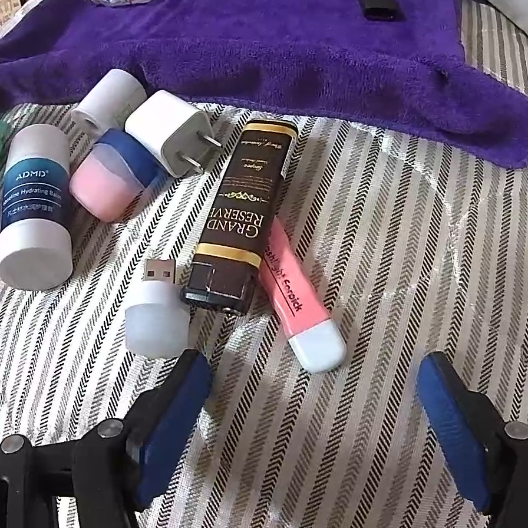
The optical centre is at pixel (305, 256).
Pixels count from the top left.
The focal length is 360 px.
What is the position of the dark Grand Reserve tube expressed in the camera frame? Axes: x forward, y left, z up. Answer in millimetres. Answer: (109, 28, -5)
Determine the 3D coordinates of the white charger plug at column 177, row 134 in the camera frame, defined as x forward, y left, z up, and express them in millimetres. Answer: (132, 55, 51)
